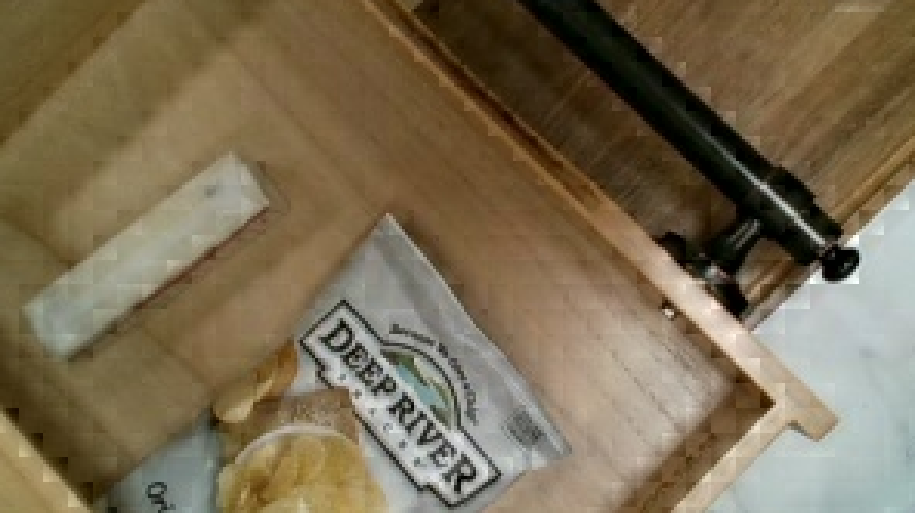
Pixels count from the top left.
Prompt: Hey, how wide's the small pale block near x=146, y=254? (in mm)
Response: ~29mm.

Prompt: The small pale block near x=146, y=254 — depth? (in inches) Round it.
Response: ~17in.

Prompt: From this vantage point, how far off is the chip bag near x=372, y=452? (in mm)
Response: ~403mm.

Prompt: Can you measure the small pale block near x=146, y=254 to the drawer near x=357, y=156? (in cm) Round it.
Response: ~10cm.

